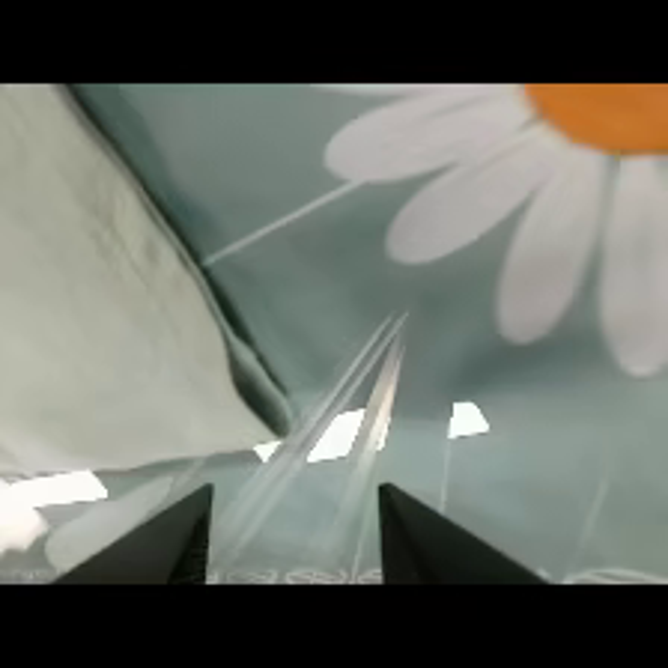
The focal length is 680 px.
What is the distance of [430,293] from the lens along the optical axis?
0.537ft

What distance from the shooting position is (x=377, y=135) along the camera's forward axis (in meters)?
0.144

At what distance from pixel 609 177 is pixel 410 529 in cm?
8.8

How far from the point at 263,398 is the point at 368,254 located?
70mm

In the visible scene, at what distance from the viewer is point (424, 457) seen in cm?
20.1

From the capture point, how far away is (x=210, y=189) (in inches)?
6.88

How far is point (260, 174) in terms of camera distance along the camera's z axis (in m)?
0.164

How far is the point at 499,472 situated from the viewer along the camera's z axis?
0.627 feet

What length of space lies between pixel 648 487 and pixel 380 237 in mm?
92

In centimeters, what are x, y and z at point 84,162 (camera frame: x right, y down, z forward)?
(-5.7, -5.8, 18.9)

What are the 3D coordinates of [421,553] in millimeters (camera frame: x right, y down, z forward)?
(30, 41, 155)

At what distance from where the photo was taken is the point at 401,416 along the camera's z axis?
195mm

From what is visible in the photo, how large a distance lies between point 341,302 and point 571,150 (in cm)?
6.7

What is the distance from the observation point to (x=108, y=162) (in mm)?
185

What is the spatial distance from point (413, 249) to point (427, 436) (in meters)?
0.061

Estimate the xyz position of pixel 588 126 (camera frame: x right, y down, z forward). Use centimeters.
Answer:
(5.5, -4.5, 12.5)

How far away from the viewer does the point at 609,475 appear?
174 millimetres
